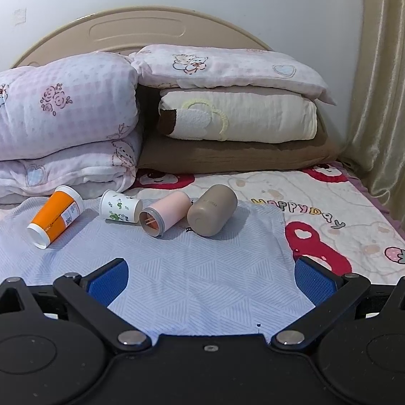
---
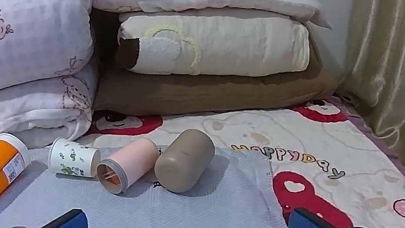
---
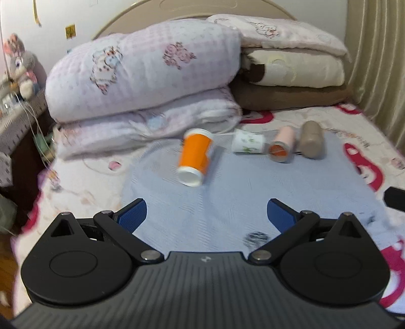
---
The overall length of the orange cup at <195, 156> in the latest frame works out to 0.151m.
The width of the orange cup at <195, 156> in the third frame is 0.071m.
